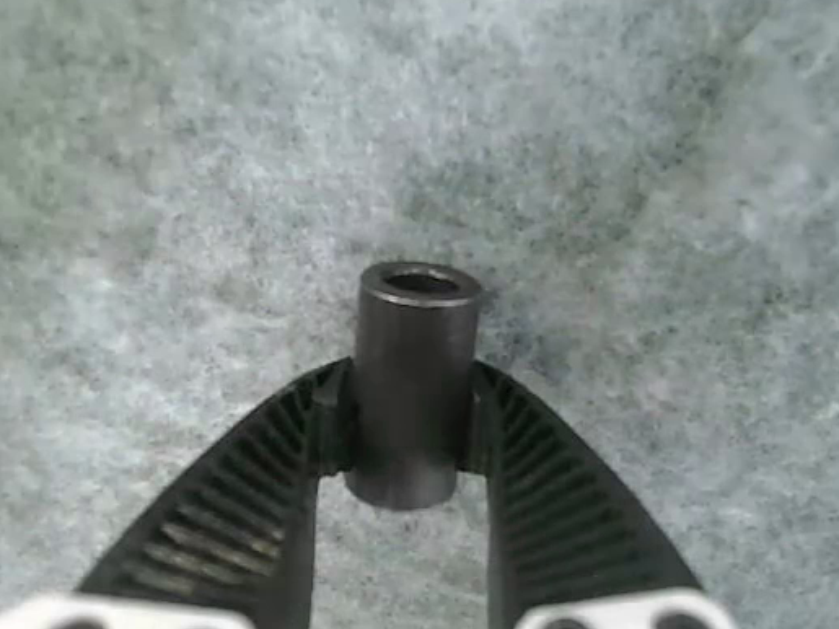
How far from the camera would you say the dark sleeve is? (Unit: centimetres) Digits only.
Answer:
10.7
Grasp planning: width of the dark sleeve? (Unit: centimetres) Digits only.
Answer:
1.8
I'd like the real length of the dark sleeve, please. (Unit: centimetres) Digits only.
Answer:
3.9
